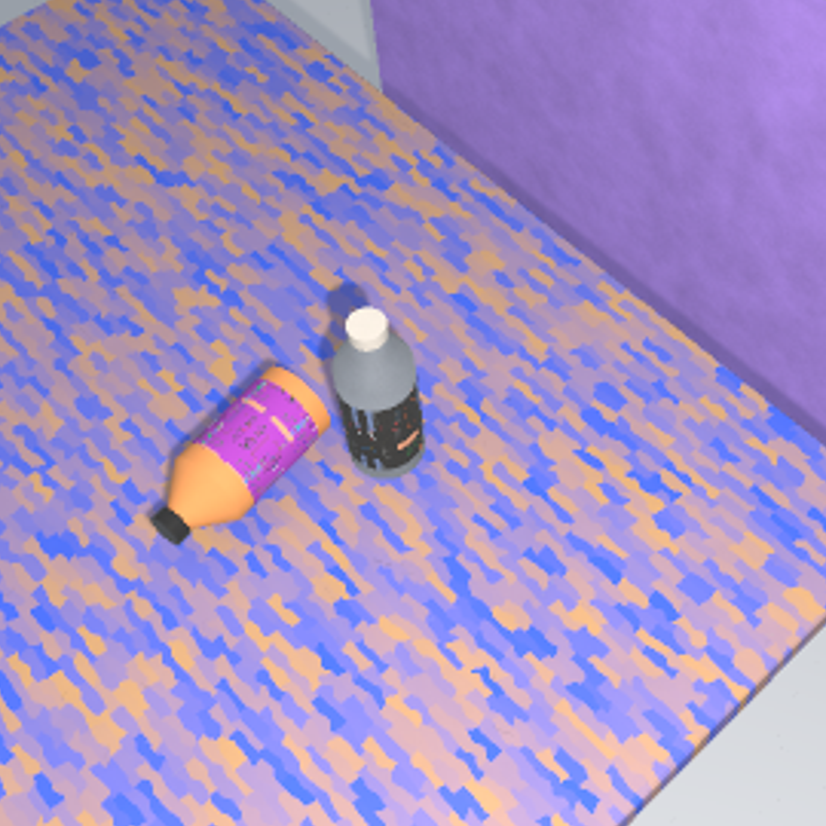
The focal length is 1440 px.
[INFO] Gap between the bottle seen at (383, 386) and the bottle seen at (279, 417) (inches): 0.5 inches
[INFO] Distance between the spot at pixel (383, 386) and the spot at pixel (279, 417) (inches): 4.2 inches
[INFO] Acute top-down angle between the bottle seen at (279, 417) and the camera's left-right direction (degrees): 51°
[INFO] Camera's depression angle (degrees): 57°
